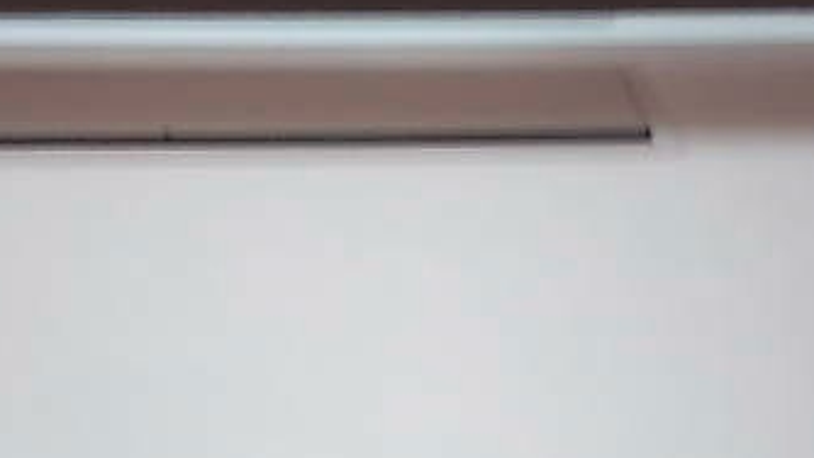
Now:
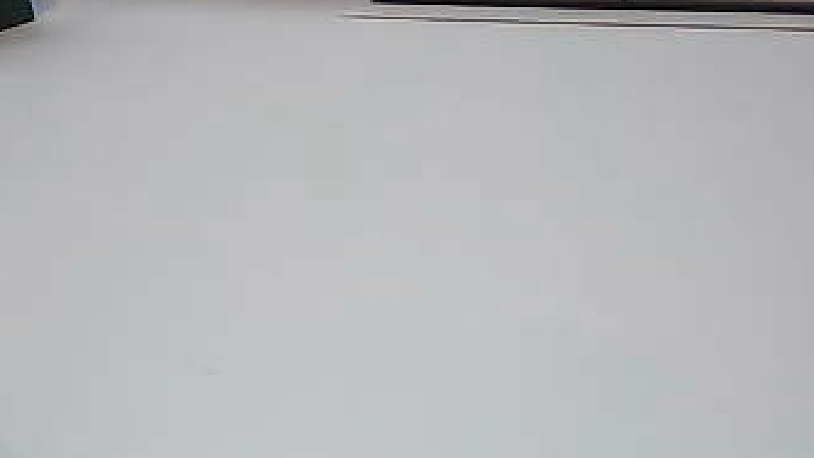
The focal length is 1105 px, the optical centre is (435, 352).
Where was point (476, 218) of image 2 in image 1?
[28, 370]
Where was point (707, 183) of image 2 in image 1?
[240, 315]
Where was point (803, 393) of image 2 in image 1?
out of view
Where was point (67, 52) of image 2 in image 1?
out of view
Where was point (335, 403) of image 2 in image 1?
out of view
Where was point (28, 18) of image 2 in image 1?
out of view
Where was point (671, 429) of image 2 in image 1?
out of view
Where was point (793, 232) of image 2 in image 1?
[311, 355]
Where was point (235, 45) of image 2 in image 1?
out of view
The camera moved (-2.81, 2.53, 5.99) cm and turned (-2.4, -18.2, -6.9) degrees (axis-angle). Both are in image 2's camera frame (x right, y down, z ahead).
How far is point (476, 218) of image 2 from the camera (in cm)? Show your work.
Match in image 1: (28, 370)
Lens distortion: small
Without the rotation = (28, 370) rotated by (2.4, 18.2, 6.9) degrees = (399, 298)
Parallax in y = 298 - 218 = 80 px
Pixels from centre = 298 - 352 = -54 px
Depth = (focal length * move down - pixels from centre * move ahead) / parallax = (1105 * 2.53 - (-54) * 5.99) / 80 = (2795.65 - (-323.46)) / 80 = 3119.11 / 80 = 39.0 cm
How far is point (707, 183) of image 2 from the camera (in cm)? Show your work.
Match in image 1: (240, 315)
Lens distortion: small
Without the rotation = (240, 315) rotated by (2.4, 18.2, 6.9) degrees = (602, 267)
Parallax in x = 602 - 707 = -105 px
Pixels from centre = 602 - 435 = 167 px
Depth = (focal length * move right - pixels from centre * move ahead) / parallax = (1105 * (-2.81) - 167 * 5.99) / (-105) = (-3105.05 - 1000.33) / (-105) = -4105.38 / (-105) = 39.1 cm
